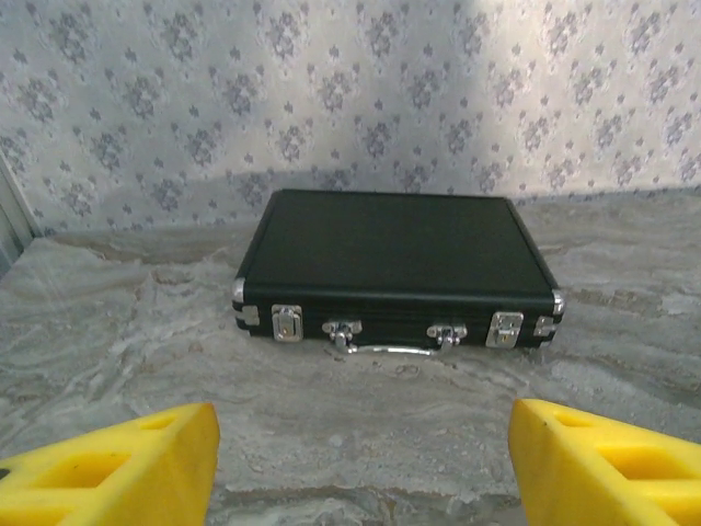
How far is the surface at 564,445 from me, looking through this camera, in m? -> 0.070 m.
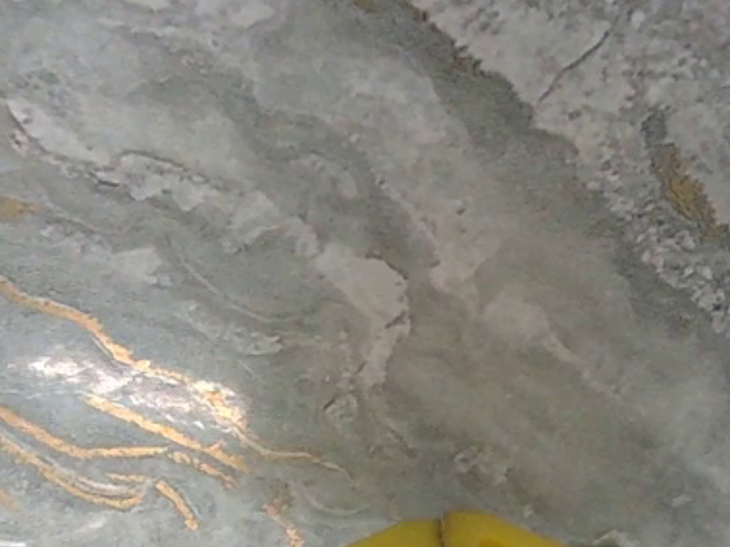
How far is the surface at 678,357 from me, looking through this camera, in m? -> 0.093 m.
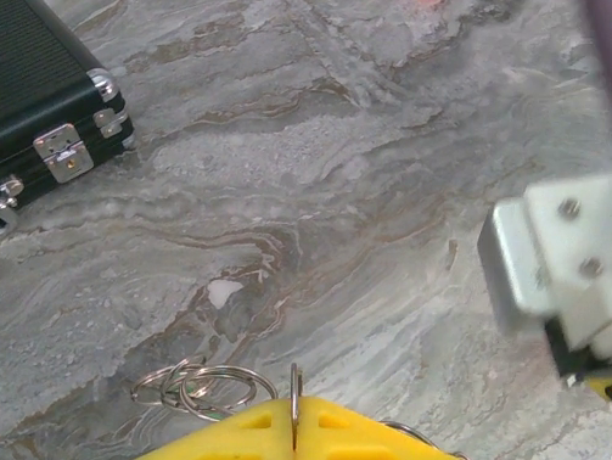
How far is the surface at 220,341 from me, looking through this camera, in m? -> 0.278 m.
